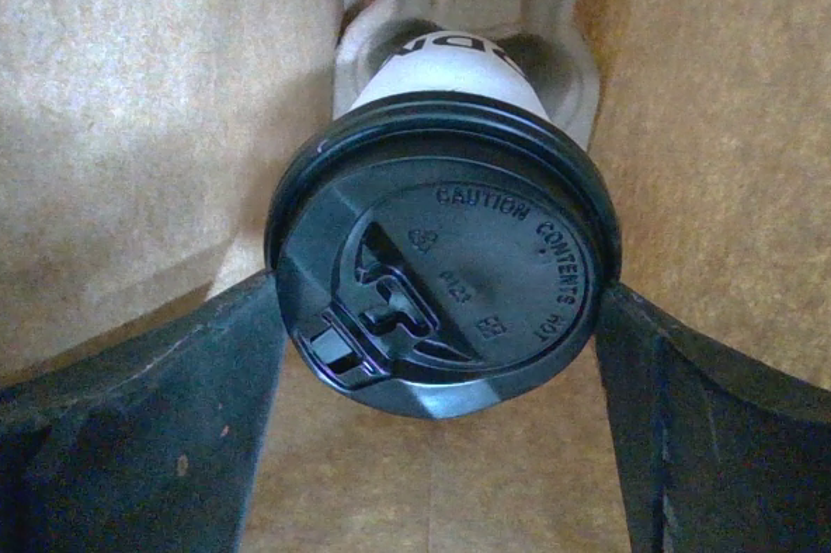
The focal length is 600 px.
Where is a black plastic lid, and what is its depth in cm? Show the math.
Pixel: (442, 240)
Edge pixels: (402, 96), (486, 406)
Apparent size = sqrt((486 - 402)**2 + (406 - 96)**2) = 321 px
Actual size ~ 7.7 cm
Distance from the camera = focal length * actual size / apparent size = 600 * 7.7 / 321 = 14.4 cm
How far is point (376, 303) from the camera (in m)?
0.140
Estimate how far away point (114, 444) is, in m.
0.075
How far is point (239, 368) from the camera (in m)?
0.114
